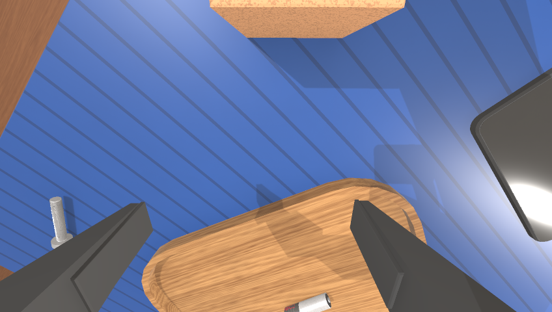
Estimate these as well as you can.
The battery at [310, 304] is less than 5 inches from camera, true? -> no
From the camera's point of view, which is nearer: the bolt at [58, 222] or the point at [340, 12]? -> the point at [340, 12]
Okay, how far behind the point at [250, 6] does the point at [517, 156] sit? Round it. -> ~4 inches
